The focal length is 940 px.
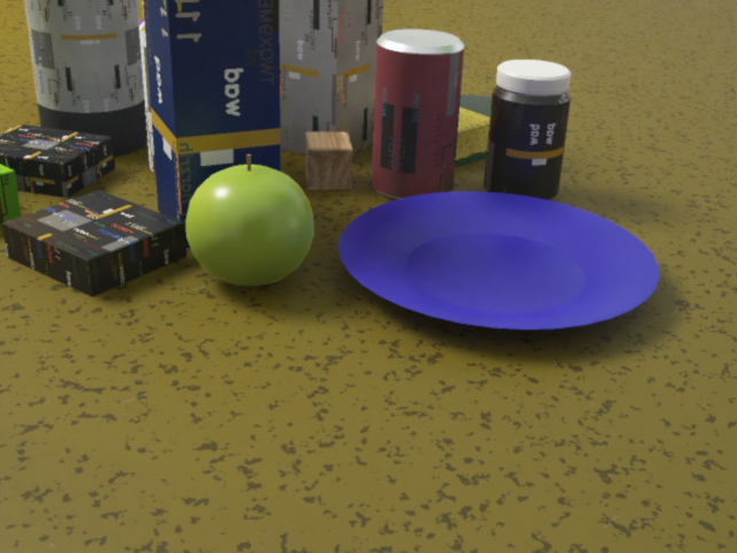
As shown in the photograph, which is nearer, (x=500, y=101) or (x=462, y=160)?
(x=500, y=101)

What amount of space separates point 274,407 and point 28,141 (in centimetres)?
38.3

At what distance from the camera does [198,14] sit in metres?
0.58

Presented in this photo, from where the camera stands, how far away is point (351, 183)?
0.75 meters

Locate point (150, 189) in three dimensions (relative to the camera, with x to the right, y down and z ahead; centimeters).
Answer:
(-17.0, -6.8, 73.8)

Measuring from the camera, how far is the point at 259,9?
23.42 inches

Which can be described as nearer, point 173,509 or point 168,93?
point 173,509

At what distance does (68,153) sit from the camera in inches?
28.43

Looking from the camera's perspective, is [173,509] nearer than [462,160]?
Yes

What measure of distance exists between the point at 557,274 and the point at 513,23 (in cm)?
84.0

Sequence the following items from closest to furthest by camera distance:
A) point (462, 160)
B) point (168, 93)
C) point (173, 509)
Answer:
point (173, 509)
point (168, 93)
point (462, 160)

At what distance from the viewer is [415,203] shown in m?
0.69

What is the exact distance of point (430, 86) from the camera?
27.07 inches

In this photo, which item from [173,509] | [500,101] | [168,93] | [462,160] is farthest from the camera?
[462,160]

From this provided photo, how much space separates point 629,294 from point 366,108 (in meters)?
0.34

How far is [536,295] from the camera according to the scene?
0.59 m

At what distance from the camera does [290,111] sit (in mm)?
812

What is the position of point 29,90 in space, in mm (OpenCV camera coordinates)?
(-343, -188, 966)

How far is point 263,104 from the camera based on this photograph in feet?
2.04

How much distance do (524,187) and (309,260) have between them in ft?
0.64

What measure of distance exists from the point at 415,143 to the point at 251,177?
178 millimetres

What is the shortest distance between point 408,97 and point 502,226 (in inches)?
4.64

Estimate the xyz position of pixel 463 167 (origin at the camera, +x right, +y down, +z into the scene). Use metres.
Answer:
(0.082, -0.094, 0.810)
